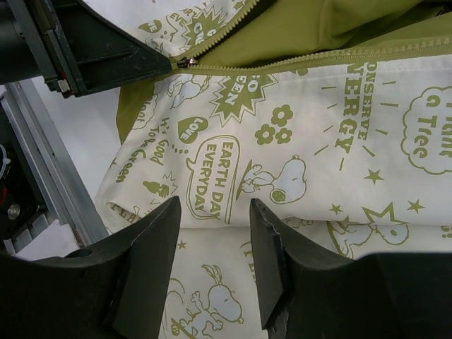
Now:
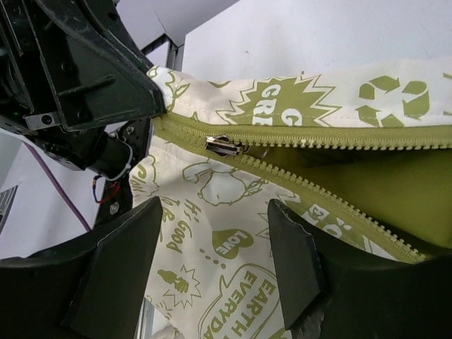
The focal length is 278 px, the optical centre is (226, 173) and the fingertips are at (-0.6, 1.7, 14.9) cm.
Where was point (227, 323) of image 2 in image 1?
[210, 184]
